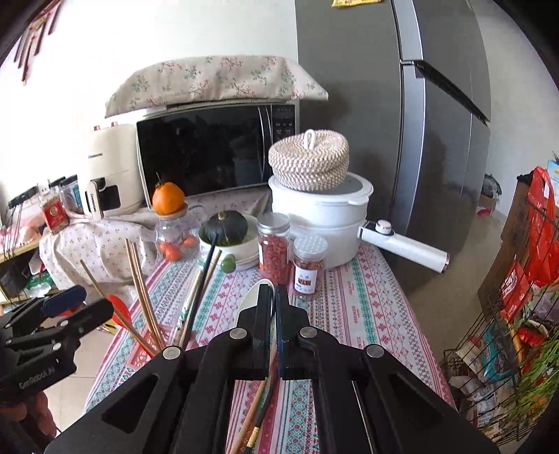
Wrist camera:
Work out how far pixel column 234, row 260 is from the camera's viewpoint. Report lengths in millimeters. 419 millimeters
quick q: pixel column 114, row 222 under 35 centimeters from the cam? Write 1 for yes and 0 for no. 0
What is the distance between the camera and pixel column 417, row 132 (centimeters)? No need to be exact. 38 centimeters
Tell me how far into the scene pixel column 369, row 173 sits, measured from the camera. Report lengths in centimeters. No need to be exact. 57 centimeters
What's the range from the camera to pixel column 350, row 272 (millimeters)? 467 millimeters
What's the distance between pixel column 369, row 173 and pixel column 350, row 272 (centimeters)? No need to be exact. 31 centimeters
